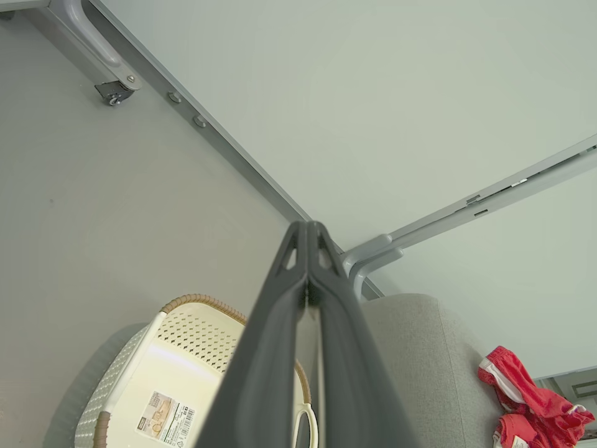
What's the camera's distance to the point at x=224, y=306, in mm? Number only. 450
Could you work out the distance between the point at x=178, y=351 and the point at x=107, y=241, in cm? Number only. 22.7
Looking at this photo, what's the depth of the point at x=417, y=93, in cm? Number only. 65.6
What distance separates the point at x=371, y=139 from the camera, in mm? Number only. 739
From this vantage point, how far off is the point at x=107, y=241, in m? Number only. 0.523
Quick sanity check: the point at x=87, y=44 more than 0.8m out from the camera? No
